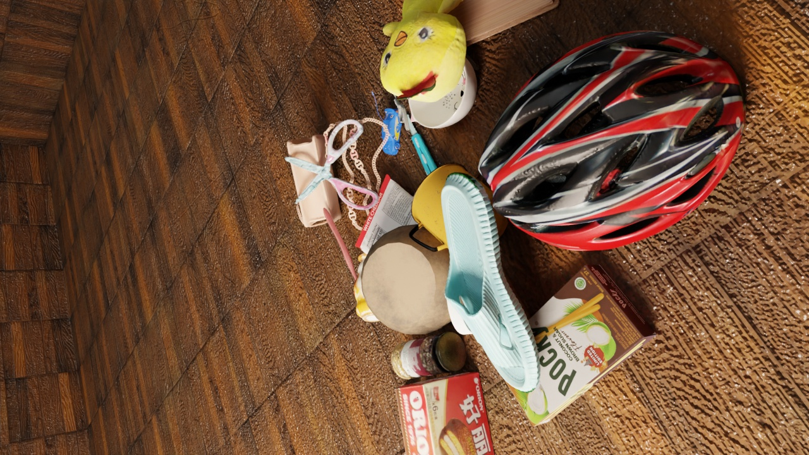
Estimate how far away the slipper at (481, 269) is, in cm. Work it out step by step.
Edges: (451, 174), (521, 391)
Real size across the view ≈ 26.7 cm
Size in pixels = √((521 − 451)² + (391 − 174)²) = 228 px
Focal length ≈ 580 px
Depth = focal length × real size ÷ size in pixels = 580 × 26.7 ÷ 228 = 67.9 cm
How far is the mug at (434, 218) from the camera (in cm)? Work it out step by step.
Edges: (442, 165), (500, 235)
Real size across the view ≈ 12.1 cm
Size in pixels = √((500 − 442)² + (235 − 165)²) = 91 px
Depth = focal length × real size ÷ size in pixels = 580 × 12.1 ÷ 91 = 77.1 cm
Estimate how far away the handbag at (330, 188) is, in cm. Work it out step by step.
Edges: (316, 134), (336, 222)
Real size across the view ≈ 15.4 cm
Size in pixels = √((336 − 316)² + (222 − 134)²) = 90 px
Depth = focal length × real size ÷ size in pixels = 580 × 15.4 ÷ 90 = 99.2 cm
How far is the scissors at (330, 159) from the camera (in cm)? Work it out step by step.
Edges: (295, 200), (378, 200)
Real size across the view ≈ 13.3 cm
Size in pixels = 378 − 295 = 83 px
Depth = focal length × real size ÷ size in pixels = 580 × 13.3 ÷ 83 = 92.9 cm
